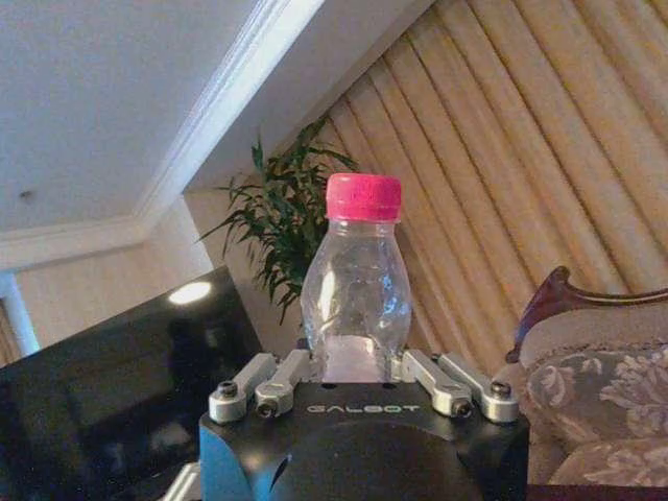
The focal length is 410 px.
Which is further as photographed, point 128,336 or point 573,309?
point 128,336

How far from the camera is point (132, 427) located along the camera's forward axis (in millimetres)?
2187

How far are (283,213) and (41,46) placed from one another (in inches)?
46.24

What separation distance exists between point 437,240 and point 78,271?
2.628 metres

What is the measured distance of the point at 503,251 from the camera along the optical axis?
2.173m

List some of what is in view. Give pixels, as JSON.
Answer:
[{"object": "bottle", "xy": [355, 303]}]

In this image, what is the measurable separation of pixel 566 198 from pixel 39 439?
2.873 m

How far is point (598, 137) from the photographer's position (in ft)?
5.850

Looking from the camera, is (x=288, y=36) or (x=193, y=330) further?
(x=193, y=330)

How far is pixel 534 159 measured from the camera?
1969 millimetres

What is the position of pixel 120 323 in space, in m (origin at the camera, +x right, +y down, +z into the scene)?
(-1.177, 0.393, 2.286)

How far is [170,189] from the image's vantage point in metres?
2.847

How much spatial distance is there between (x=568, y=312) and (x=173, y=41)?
2006mm

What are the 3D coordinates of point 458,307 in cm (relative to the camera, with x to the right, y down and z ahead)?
(76.9, 32.1, 242.2)

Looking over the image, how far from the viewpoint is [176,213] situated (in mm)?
2875

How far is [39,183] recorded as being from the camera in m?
2.345

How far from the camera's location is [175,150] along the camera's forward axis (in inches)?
104.18

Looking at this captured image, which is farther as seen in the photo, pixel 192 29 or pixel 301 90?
pixel 301 90
